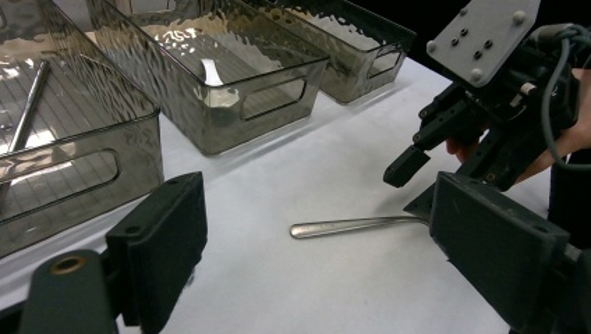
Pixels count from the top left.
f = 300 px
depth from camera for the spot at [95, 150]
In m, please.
0.184 metres.
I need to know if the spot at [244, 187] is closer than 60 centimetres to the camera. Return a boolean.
True
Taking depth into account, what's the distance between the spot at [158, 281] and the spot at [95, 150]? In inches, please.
6.0 inches.
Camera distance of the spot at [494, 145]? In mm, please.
205 millimetres.
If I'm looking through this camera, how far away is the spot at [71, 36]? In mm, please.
278 millimetres.
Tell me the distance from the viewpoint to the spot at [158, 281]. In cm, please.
6.7 centimetres.
